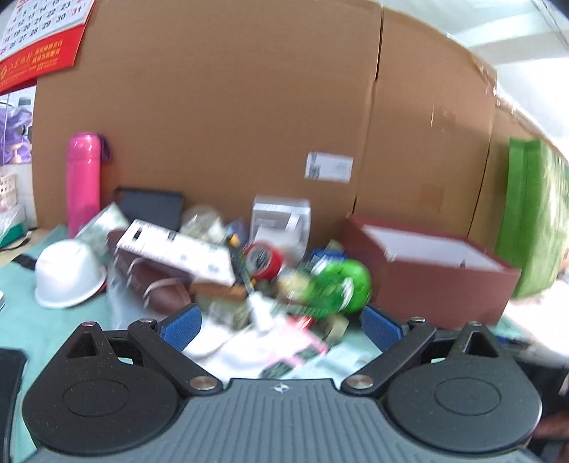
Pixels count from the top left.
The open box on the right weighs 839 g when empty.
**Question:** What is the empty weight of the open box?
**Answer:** 839 g

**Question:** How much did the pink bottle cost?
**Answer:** I can't tell its price from the photo.

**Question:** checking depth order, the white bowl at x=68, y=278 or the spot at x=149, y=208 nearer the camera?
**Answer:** white bowl

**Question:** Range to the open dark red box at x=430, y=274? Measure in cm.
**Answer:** 28.2

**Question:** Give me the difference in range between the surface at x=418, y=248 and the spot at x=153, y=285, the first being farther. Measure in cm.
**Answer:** 22.8

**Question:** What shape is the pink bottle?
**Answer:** A tall cylinder

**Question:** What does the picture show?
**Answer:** A pile of assorted objects sits on a light teal surface in front of a large sheet of cardboard, with an open box to the right and dark gripper parts in the foreground.

